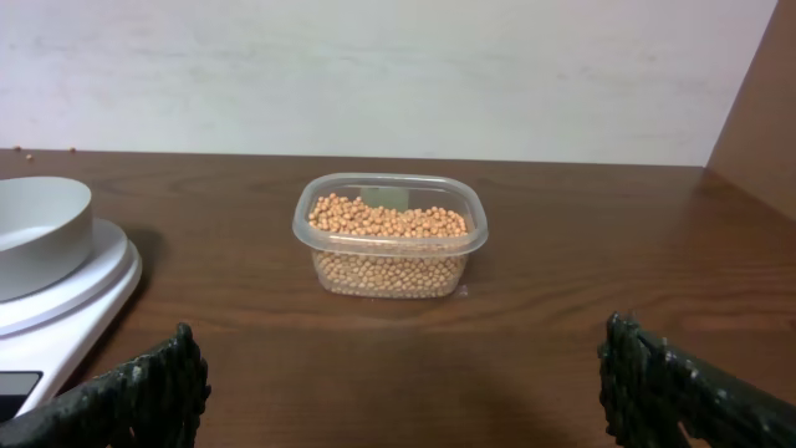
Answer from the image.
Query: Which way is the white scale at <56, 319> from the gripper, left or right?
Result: Left
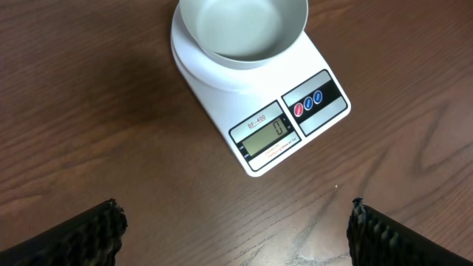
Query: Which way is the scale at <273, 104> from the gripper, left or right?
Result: Right
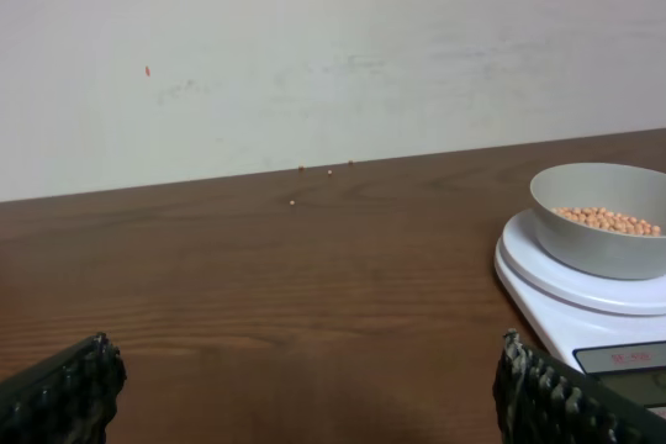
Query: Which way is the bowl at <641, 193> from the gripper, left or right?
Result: Right
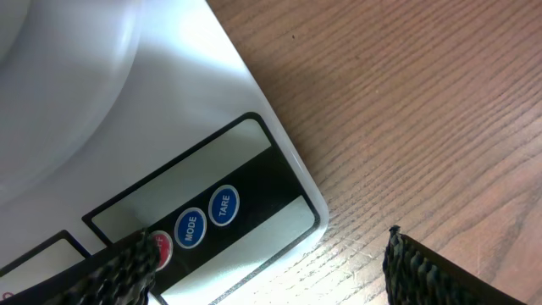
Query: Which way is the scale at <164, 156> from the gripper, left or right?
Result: Left
